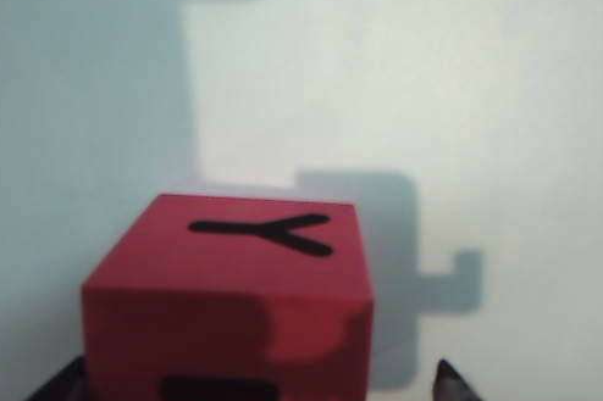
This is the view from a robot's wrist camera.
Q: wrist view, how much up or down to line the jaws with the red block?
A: up 0.016 m
